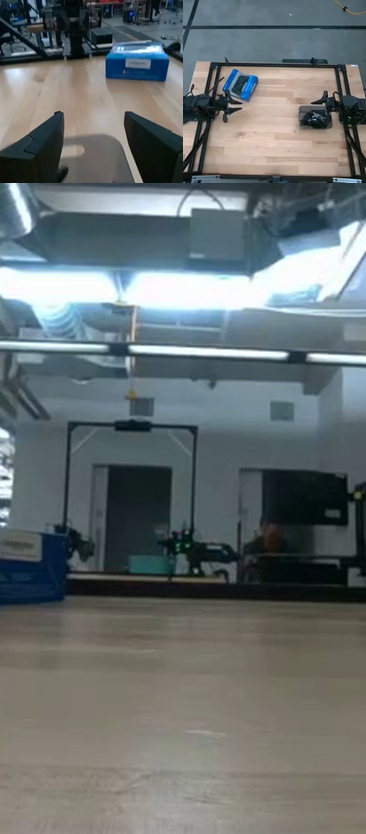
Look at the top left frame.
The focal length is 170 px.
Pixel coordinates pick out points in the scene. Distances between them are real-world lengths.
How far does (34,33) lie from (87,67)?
4.415 ft

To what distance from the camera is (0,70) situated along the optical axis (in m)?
0.60

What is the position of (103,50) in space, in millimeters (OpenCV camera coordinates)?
(47, -170, 689)

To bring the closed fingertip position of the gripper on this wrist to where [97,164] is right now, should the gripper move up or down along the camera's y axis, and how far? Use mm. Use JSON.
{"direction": "down", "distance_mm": 92}

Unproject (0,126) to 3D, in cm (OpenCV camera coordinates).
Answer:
(-19.1, 7.4, 33.3)

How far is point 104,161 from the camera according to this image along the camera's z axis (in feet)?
0.84

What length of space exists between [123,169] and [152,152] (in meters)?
0.19

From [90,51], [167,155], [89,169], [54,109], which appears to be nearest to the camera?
[167,155]

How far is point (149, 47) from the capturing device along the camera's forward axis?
1.737 feet

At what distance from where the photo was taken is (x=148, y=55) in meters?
0.47

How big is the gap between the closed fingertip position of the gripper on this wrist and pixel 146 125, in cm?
3.4

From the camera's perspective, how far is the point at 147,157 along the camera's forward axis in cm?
8.2

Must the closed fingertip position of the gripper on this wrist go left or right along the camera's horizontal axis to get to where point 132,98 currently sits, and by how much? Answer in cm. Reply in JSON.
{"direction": "right", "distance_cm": 9.4}

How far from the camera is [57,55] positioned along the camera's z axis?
66.9 cm

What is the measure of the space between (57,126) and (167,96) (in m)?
0.37

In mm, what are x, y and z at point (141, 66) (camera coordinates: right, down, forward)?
(138, -68, 466)

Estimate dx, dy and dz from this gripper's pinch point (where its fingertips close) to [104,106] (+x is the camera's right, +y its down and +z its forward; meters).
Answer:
(0.025, 0.016, 0.269)

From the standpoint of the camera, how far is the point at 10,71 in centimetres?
59.1

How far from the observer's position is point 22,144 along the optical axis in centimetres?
6.2

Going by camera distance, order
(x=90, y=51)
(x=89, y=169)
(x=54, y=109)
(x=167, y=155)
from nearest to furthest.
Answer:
1. (x=167, y=155)
2. (x=89, y=169)
3. (x=54, y=109)
4. (x=90, y=51)

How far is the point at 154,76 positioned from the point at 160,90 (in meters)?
0.06

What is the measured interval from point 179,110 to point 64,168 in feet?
0.85

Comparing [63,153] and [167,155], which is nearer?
[167,155]

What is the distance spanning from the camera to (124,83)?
1.549 feet

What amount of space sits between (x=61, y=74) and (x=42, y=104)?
0.573 ft

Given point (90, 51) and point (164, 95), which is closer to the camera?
point (164, 95)

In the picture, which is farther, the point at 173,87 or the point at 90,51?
the point at 90,51
